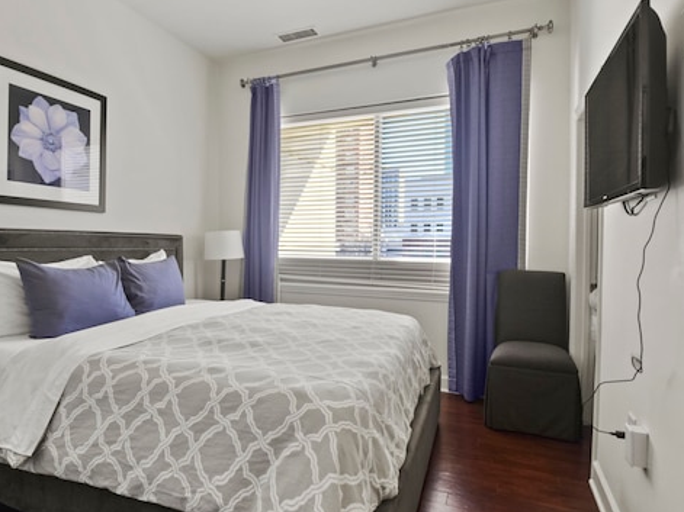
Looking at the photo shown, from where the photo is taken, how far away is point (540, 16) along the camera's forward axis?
331 cm

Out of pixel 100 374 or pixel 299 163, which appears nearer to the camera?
pixel 100 374

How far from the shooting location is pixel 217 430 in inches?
55.9

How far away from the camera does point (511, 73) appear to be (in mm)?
3333

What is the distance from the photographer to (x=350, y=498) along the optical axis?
1301 millimetres

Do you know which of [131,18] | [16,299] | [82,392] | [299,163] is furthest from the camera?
[299,163]

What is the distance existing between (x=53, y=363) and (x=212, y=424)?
0.81 meters

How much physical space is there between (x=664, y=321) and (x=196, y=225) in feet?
11.8

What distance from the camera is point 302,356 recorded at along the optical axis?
1.86 meters

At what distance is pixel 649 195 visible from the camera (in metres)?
1.61

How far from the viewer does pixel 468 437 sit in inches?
112

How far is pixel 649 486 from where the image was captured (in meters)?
1.60

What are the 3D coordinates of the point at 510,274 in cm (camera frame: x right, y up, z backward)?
(119, -13, -332)

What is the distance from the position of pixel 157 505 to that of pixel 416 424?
3.77 feet

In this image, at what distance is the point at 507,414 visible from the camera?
115 inches

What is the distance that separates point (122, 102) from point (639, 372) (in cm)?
349

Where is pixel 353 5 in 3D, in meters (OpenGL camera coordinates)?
(0.08, 1.93, -3.32)

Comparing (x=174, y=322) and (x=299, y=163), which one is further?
(x=299, y=163)

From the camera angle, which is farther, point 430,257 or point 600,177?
point 430,257

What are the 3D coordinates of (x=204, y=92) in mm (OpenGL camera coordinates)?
(-1352, 1605, -4120)

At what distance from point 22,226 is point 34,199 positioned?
0.60 feet

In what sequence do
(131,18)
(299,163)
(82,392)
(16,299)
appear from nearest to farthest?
(82,392)
(16,299)
(131,18)
(299,163)

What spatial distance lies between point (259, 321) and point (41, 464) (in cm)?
120
